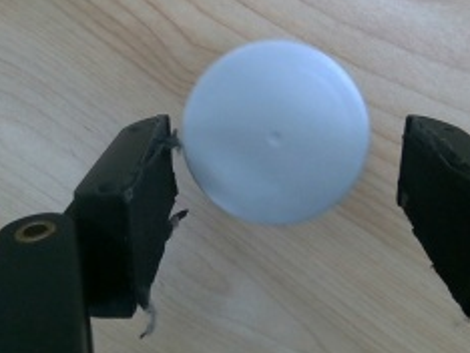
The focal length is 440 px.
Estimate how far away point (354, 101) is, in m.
0.090
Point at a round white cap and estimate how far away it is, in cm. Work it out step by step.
Location: (276, 119)
Edges: (181, 132), (368, 132)
Size in the image = 368 - 181 = 187 px
Actual size ≈ 3.9 cm
Depth = focal length · actual size / size in the image = 440 · 3.9 / 187 = 9.2 cm
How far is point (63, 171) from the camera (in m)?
0.151
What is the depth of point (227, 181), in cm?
9.2
